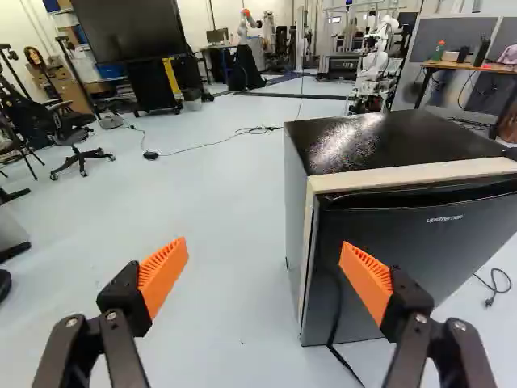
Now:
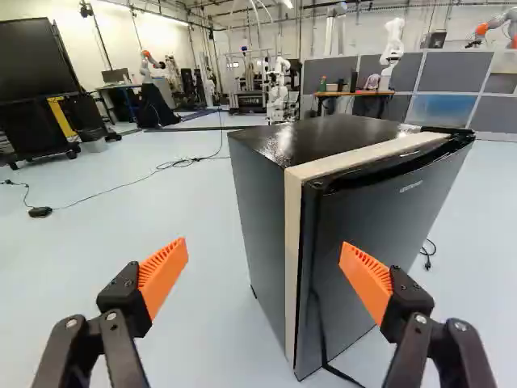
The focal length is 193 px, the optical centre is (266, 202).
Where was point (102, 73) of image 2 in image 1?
[207, 32]
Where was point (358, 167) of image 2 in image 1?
[377, 190]
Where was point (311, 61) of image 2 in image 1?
[430, 19]
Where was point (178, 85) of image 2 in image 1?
[271, 45]
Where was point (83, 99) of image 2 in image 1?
[188, 60]
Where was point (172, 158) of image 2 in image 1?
[250, 124]
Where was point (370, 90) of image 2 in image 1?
[505, 65]
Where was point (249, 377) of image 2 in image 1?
[264, 324]
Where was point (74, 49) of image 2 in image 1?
[186, 9]
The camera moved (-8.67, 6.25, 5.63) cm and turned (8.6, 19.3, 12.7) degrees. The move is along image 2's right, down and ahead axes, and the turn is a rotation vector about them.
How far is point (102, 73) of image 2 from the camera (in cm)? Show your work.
In image 1: (207, 32)
Lens distortion: too large to triangulate
Estimated depth ≈ 483.0 cm
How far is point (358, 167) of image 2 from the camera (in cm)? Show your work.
In image 1: (377, 190)
Lens distortion: small
With the camera's turn undone = (377, 190) rotated by (-8.6, -19.3, -12.7) degrees = (301, 204)
Shift in x = 301 - 358 = -57 px
Pixels from centre = 301 - 266 = 35 px
Depth = (focal length · move right - pixels from centre · move ahead) / shift = (193 · (-8.67) - 35 · 5.63) / (-57) = (-1673.31 - 197.05) / (-57) = -1870.36 / (-57) = 32.8 cm
